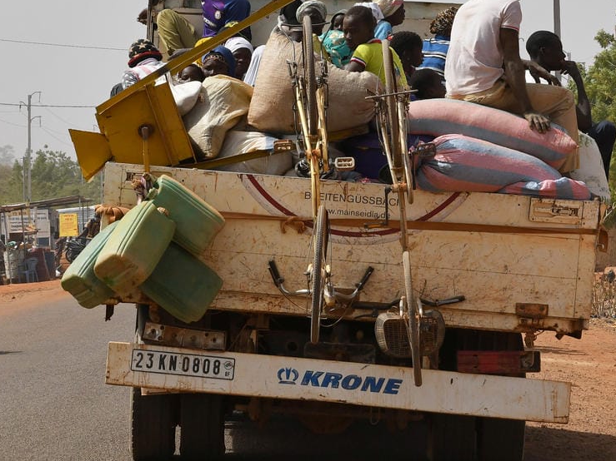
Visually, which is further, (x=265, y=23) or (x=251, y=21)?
(x=265, y=23)

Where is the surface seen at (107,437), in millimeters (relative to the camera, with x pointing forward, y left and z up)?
(7410, 1179, -1223)

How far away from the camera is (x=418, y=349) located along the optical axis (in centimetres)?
496

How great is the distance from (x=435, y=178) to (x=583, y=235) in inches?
29.4

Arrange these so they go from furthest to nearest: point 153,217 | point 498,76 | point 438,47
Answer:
point 438,47, point 498,76, point 153,217

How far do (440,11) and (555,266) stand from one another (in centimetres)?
559

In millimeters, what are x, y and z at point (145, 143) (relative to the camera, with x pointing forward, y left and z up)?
(6021, 788, 424)

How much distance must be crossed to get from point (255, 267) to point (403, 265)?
2.36ft

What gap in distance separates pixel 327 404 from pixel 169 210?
130 cm

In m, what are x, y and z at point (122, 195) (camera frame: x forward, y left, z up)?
(5.82, 0.87, 0.17)

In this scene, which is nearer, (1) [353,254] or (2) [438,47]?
(1) [353,254]

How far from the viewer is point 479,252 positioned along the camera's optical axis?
18.7 feet

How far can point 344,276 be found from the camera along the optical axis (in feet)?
18.8

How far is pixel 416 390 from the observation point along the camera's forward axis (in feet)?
18.5

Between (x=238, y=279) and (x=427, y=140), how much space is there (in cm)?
120

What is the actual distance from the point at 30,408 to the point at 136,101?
3412mm

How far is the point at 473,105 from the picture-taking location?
624 centimetres

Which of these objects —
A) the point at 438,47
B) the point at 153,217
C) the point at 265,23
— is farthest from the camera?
the point at 265,23

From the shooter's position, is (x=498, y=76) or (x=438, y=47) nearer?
(x=498, y=76)

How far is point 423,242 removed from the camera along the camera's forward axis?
224 inches

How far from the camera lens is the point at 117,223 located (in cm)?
551

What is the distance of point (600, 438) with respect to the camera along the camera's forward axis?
803 cm

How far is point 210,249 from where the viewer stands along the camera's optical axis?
18.8 ft
